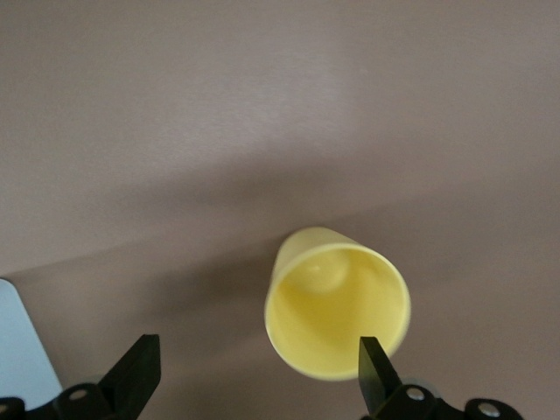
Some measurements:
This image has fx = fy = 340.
The estimated depth of the cup at (x=337, y=302) from the camera is 24.7 centimeters.
Of the two, the point at (x=467, y=329) and the point at (x=456, y=78), the farther is the point at (x=467, y=329).
As the crow flies, the cup at (x=337, y=302) to the point at (x=456, y=78) is 18.2 centimeters.
